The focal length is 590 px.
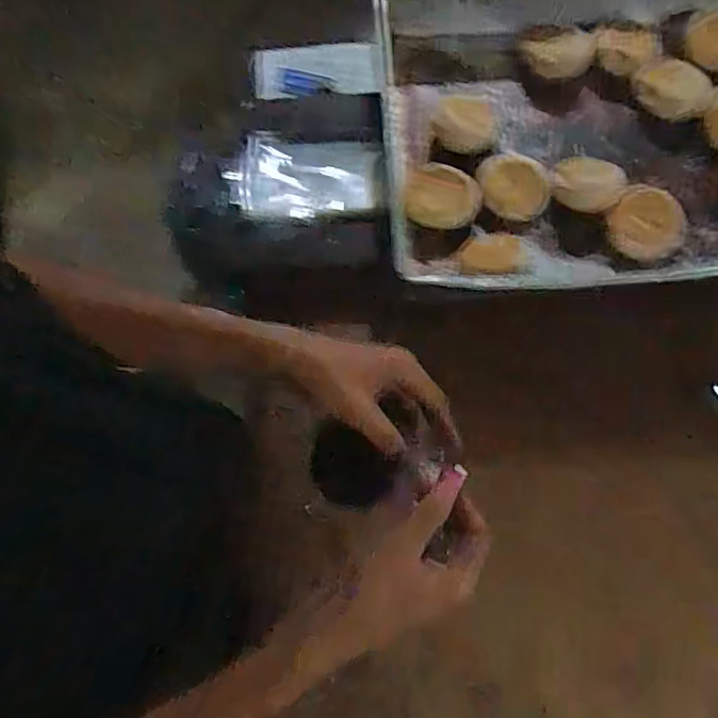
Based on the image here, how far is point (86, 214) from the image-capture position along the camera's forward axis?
2.297ft

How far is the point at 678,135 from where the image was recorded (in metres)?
0.703

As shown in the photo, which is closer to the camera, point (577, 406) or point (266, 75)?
point (577, 406)

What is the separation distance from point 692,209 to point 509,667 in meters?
0.558

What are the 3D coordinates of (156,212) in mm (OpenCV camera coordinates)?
(-235, -171, 708)

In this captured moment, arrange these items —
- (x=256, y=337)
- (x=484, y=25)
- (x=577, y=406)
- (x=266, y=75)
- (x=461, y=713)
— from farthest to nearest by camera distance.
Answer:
(x=266, y=75)
(x=484, y=25)
(x=577, y=406)
(x=461, y=713)
(x=256, y=337)

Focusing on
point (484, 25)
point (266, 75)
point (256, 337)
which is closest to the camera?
point (256, 337)

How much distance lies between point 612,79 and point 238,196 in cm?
48.6

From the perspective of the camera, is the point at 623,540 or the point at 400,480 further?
the point at 623,540

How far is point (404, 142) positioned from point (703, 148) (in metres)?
0.365

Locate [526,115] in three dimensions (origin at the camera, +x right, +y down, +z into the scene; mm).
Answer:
(215, -310, 742)

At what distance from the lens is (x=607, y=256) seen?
2.125ft

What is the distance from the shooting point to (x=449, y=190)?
68.2 centimetres

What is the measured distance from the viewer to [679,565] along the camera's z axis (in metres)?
0.611

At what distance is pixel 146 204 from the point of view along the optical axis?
706 mm

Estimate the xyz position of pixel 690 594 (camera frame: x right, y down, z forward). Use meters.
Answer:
(0.349, 0.248, 0.602)

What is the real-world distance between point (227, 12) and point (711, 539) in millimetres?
915

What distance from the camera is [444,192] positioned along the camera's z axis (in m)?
0.683

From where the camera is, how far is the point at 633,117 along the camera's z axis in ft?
2.362

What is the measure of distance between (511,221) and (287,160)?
0.280 meters

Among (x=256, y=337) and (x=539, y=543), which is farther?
(x=539, y=543)

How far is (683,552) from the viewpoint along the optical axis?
614 millimetres

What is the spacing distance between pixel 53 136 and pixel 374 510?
562 millimetres
